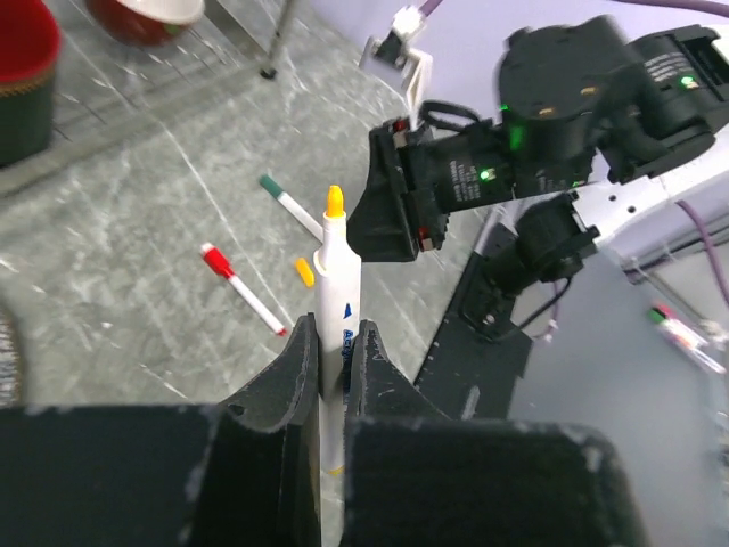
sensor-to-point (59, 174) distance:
389mm
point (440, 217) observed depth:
332mm
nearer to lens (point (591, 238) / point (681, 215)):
point (591, 238)
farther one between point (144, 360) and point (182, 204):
point (182, 204)
